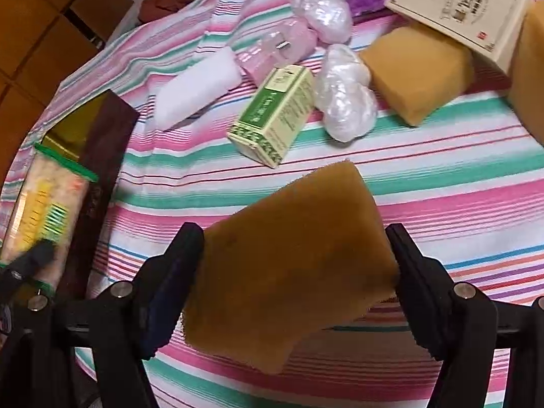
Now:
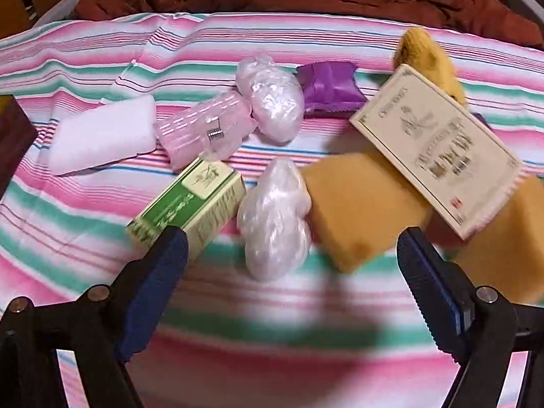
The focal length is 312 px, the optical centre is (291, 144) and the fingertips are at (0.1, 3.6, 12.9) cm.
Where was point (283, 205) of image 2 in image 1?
[344, 74]
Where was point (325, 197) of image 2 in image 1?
[379, 64]
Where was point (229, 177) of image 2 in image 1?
[301, 72]
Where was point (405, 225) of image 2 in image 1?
[450, 70]
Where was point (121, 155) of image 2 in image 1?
[215, 96]
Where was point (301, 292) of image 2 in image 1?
[379, 147]
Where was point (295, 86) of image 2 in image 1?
out of view
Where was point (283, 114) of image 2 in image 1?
[334, 19]
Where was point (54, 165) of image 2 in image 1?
[161, 124]
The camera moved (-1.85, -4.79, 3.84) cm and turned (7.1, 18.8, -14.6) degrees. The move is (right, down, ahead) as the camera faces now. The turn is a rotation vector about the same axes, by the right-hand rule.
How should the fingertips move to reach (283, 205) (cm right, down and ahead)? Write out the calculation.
In image 1: (344, 74)
Lens distortion: small
Corrected for the turn = (344, 74) rotated by (-7.1, -18.8, 14.6) degrees = (252, 116)
Parallax in y = 116 − 205 = -89 px
Pixels from centre = 116 − 144 = -28 px
Depth = (focal length × move down − pixels from centre × move ahead) / parallax = (312 × (-4.79) − (-28) × 3.84) / (-89) = (-1494.48 − (-107.52)) / (-89) = -1386.96 / (-89) = 15.6 cm
Right of the camera = (x − centre x) × depth / focal length = (283 − 291) × 15.6 / 312 = -0.4 cm
Down from the camera = (y − centre y) × depth / focal length = (205 − 144) × 15.6 / 312 = 3.1 cm
From the fingertips = (right, down, depth) − fingertips = (-0.4, 3.1, 15.6) − (0.1, 3.6, 12.9) = (-0.5, -0.5, 2.7) cm
If I closed now, would that point be between the fingertips? no
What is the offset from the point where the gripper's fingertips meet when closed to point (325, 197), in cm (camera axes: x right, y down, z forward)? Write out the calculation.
In image 1: (379, 64)
Lens distortion: small
Corrected for the turn = (379, 64) rotated by (-7.1, -18.8, 14.6) degrees = (286, 117)
Parallax in y = 117 − 197 = -80 px
Pixels from centre = 117 − 144 = -27 px
Depth = (focal length × move down − pixels from centre × move ahead) / parallax = (312 × (-4.79) − (-27) × 3.84) / (-80) = (-1494.48 − (-103.68)) / (-80) = -1390.8 / (-80) = 17.4 cm
Right of the camera = (x − centre x) × depth / focal length = (325 − 291) × 17.4 / 312 = 1.9 cm
Down from the camera = (y − centre y) × depth / focal length = (197 − 144) × 17.4 / 312 = 3.0 cm
From the fingertips = (right, down, depth) − fingertips = (1.9, 3.0, 17.4) − (0.1, 3.6, 12.9) = (1.8, -0.6, 4.5) cm
If I closed now, would that point be between the fingertips? no
